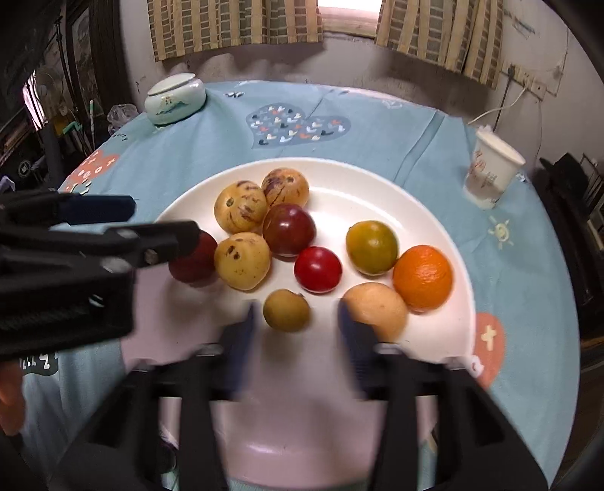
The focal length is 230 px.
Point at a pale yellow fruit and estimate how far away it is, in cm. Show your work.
Position in the image: (240, 208)
Edges: (215, 217), (265, 197)
Span in pixels = √((265 − 215)² + (217 − 197)²) = 54 px
True span ≈ 4.2 cm
Depth = focal length × true span / span in pixels = 230 × 4.2 / 54 = 17.9 cm
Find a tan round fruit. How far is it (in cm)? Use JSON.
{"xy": [374, 304], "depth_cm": 12.8}
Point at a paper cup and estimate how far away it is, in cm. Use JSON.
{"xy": [485, 188], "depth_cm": 20.5}
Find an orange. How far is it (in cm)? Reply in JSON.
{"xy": [422, 277], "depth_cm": 12.9}
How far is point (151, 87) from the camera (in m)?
0.94
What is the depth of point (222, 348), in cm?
7.9
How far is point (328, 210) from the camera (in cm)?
20.6
